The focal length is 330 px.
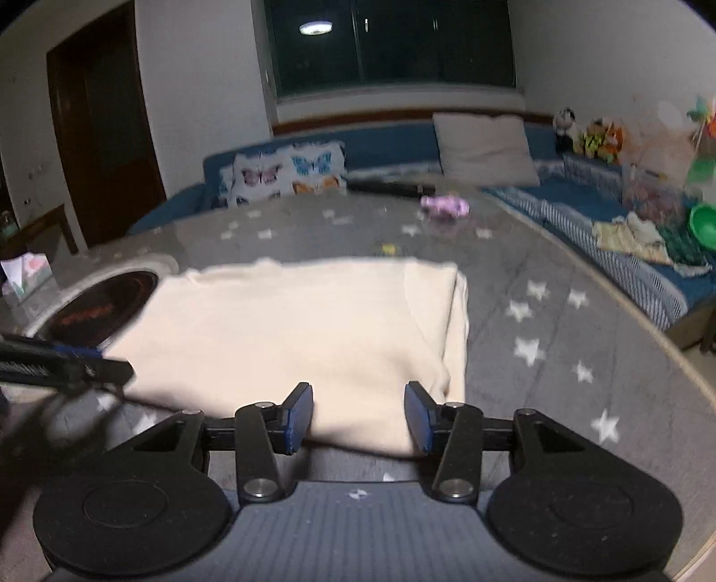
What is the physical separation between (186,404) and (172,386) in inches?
0.67

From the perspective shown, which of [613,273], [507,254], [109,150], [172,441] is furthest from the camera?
[109,150]

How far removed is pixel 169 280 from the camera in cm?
30.3

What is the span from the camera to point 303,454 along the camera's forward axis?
164mm

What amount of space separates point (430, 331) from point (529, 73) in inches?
119.84

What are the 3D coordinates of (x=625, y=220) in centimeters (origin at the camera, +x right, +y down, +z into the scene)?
(118.8, -39.8, 108.9)

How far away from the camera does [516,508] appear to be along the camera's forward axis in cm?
4.6

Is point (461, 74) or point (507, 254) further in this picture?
point (461, 74)

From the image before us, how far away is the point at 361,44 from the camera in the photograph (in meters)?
2.046

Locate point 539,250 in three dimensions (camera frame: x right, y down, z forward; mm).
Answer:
(197, -64, 322)

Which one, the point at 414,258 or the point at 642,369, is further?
the point at 414,258

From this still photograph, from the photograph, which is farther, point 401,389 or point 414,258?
point 414,258

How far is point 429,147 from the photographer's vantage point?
1.784 m

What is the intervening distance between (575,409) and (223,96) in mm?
2248

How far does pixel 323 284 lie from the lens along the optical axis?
0.810 feet

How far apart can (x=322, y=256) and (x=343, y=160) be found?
1449 millimetres

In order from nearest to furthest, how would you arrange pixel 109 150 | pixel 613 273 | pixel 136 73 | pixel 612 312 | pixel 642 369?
pixel 642 369 → pixel 612 312 → pixel 613 273 → pixel 136 73 → pixel 109 150

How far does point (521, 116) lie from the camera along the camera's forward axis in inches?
82.47

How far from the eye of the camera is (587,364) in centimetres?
18.4

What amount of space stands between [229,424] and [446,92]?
9.209ft

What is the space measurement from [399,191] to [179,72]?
2.022 m

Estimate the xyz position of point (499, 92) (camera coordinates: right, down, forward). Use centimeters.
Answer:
(118.9, -183.8, 219.2)

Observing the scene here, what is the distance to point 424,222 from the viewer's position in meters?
0.416
